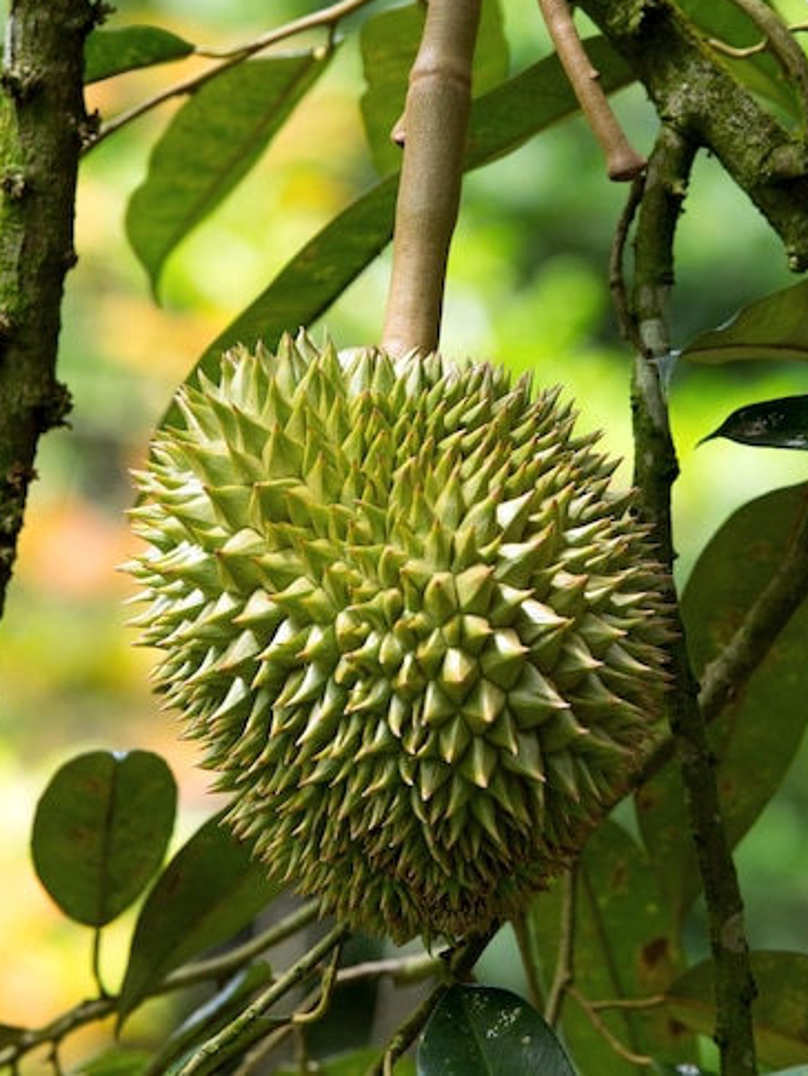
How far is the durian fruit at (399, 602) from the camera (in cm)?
142.4
